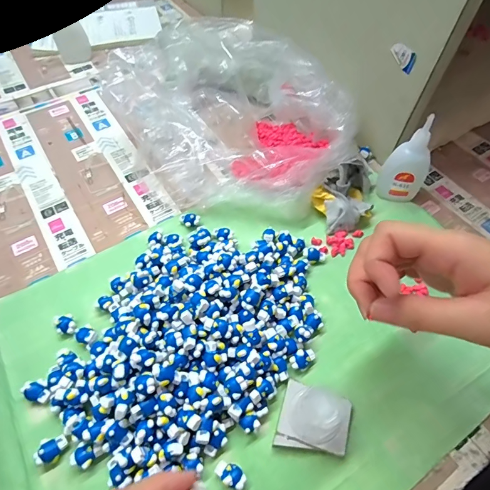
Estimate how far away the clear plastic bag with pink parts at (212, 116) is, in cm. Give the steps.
Edges: (106, 105), (353, 105)
Actual span ≈ 27.7 cm
Span in pixels = 353 - 106 = 247 px
Focal length ≈ 350 px
Distance = focal length · actual span / span in pixels = 350 · 27.7 / 247 = 39.3 cm
